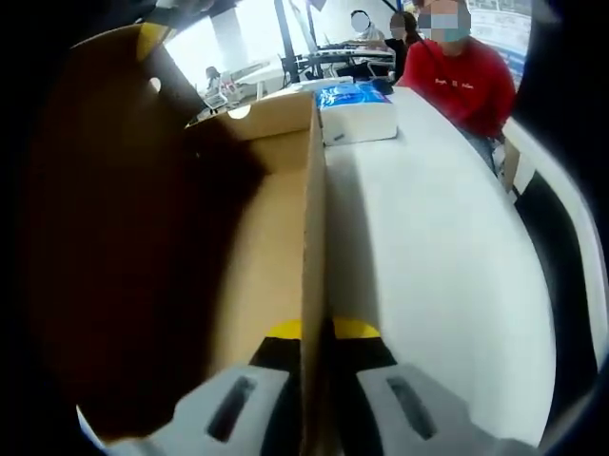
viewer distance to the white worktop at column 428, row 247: 145 mm.
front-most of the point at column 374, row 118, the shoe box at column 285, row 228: The shoe box at column 285, row 228.
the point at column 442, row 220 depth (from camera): 156 mm.
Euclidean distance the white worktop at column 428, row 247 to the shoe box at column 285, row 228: 120 mm.
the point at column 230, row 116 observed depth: 168 mm.
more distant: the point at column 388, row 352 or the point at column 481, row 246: The point at column 481, row 246.
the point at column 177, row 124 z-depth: 154 mm.
